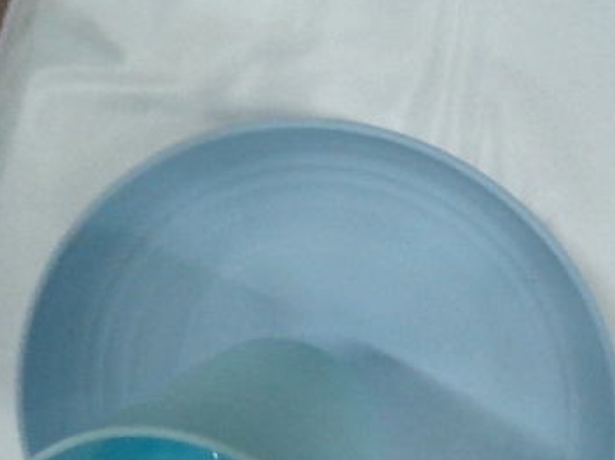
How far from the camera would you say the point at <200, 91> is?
The depth is 0.231 metres.
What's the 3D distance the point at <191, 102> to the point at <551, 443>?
Straight line: 0.163 metres.
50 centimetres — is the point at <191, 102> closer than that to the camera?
yes
